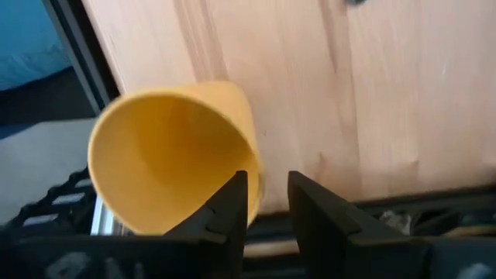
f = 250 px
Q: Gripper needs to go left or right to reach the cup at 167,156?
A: Left.
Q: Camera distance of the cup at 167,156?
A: About 6.1 in.
